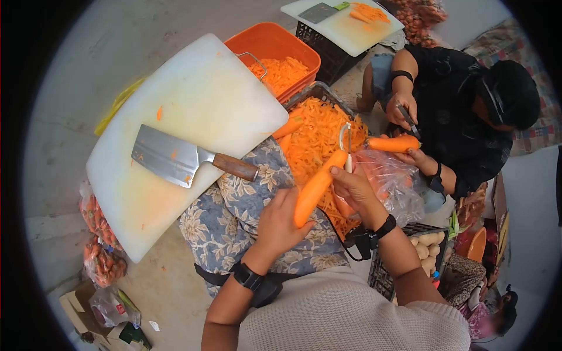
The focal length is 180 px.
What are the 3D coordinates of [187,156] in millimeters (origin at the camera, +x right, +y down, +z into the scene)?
(-220, -59, 312)

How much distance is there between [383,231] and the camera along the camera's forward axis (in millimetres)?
319

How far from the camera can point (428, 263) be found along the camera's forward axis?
67.0cm

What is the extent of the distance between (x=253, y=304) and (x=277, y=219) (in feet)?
0.580

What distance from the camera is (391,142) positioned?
400 millimetres

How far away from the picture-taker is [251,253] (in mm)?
308

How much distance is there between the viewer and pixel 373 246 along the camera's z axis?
32.1 centimetres

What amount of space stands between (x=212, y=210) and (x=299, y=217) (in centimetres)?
19.1

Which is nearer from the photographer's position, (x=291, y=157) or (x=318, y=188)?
(x=318, y=188)

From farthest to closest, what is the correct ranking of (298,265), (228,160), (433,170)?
(433,170) → (298,265) → (228,160)

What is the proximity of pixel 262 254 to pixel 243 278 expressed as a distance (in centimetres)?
6.0

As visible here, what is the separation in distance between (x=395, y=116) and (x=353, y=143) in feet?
0.633

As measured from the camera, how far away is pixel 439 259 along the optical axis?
70.0 centimetres

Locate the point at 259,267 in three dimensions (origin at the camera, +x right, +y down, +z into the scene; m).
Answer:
(-0.067, 0.148, 0.297)

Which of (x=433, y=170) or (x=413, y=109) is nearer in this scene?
(x=413, y=109)

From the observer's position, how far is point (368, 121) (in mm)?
876

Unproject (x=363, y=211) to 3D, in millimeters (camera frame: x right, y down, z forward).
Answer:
(131, 51, 333)

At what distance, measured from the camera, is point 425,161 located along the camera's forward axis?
437mm

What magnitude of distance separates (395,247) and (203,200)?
412 millimetres

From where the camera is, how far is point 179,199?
31.1 centimetres

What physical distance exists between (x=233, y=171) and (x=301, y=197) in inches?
5.31

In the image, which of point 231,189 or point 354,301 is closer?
point 354,301

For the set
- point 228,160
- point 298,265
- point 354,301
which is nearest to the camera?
point 354,301
